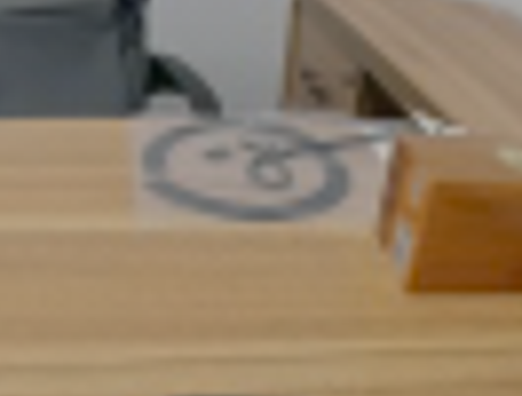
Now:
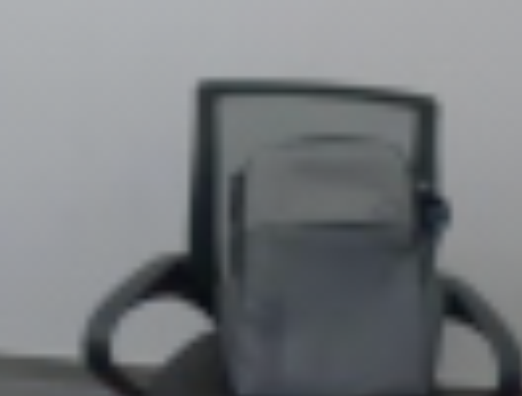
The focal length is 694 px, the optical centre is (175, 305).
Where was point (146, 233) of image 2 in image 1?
out of view
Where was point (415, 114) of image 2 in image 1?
out of view
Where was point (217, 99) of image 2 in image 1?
out of view
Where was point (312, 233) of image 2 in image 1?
[18, 17]
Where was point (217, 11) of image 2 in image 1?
out of view
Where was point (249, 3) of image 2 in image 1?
out of view
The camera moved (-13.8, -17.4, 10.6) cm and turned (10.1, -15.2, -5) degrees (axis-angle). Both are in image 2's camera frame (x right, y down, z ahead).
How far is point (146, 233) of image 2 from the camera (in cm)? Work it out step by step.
In image 1: out of view, so can't triangulate
Estimated depth ≈ 169.0 cm
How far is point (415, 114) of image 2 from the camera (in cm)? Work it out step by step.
In image 1: out of view, so can't triangulate
Estimated depth ≈ 109.3 cm
